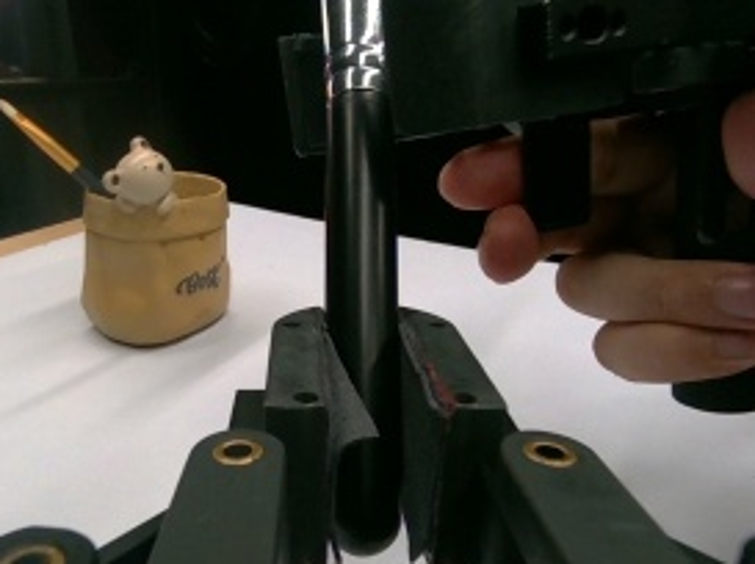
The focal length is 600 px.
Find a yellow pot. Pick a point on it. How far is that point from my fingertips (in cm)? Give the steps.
Where the fingertips would meet: pixel (351, 372), depth ≈ 11.4 cm
Yellow pot: pixel (156, 261), depth ≈ 30.4 cm
Ahead = object depth - fingertip depth = 30.4 - 11.4 = 19.0 cm
Right of the fingertips ≈ -8.2 cm
Down from the fingertips ≈ -4.4 cm
Distance = √(ahead² + right² + down²) = √(19.0² + (-8.2)² + (-4.4)²) = 21.2 cm
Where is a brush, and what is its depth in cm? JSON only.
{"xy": [360, 277], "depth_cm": 8.7}
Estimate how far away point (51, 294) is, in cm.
39.2
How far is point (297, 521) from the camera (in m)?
0.07
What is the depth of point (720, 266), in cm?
14.4
